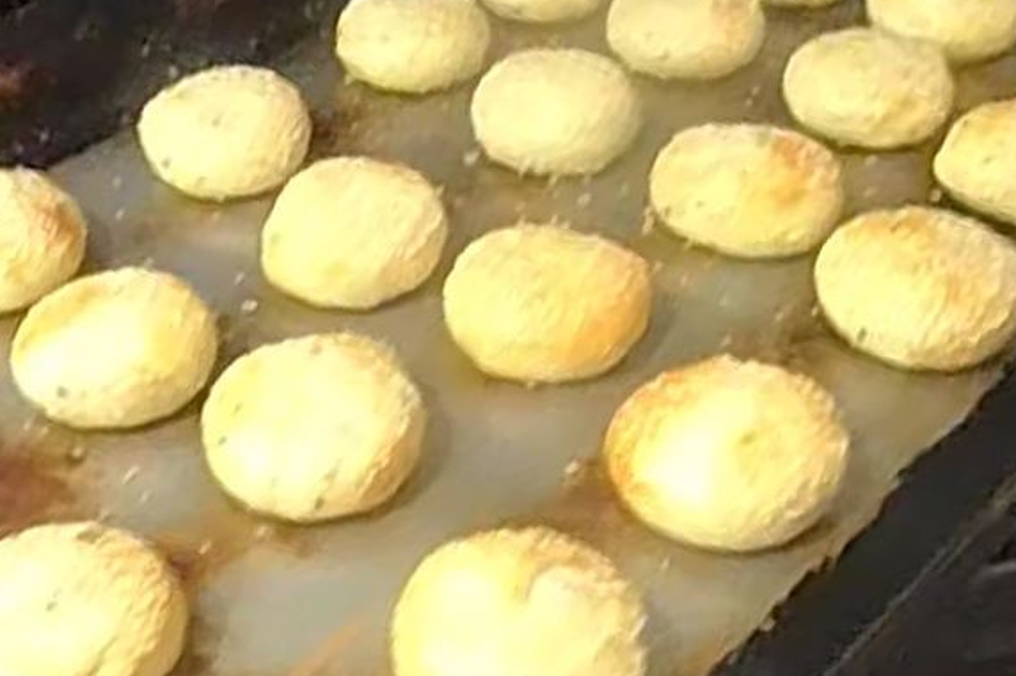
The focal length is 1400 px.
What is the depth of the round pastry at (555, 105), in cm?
53.0
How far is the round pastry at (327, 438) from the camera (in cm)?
40.1
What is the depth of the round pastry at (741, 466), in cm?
38.7
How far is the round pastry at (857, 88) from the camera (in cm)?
53.4
